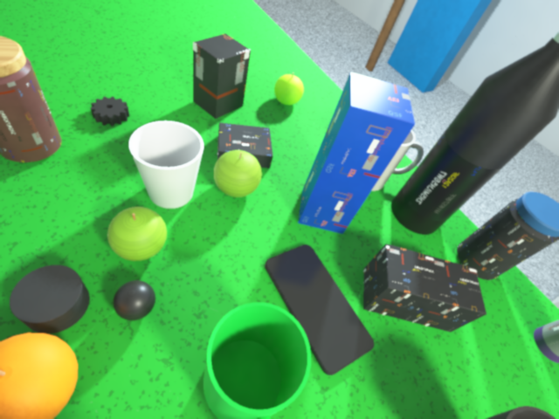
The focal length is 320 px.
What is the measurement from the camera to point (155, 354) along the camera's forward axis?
346mm

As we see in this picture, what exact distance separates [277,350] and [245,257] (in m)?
0.132

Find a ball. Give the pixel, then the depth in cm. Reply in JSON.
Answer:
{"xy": [134, 300], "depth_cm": 33.6}

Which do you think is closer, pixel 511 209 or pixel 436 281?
pixel 436 281

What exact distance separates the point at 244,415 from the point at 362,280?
0.260 m

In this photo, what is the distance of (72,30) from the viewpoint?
678 millimetres

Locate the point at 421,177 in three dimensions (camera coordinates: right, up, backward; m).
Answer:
(0.211, 0.047, -0.480)

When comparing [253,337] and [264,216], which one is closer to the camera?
[253,337]

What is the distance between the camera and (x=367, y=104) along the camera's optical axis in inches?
13.35

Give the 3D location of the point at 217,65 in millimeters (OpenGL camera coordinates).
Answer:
(-99, 232, -520)

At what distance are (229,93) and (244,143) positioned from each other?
0.383 ft

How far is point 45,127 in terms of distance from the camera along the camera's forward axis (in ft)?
1.441

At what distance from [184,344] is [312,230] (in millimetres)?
235

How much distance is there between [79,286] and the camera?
13.32 inches

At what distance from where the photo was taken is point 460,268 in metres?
0.414

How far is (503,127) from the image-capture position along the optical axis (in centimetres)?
37.0

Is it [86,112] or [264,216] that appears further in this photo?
[86,112]

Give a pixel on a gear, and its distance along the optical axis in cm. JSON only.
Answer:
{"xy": [110, 111], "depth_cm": 53.0}

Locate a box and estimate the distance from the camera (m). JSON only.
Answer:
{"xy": [355, 151], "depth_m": 0.374}

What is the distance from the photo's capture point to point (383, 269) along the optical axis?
0.399 meters
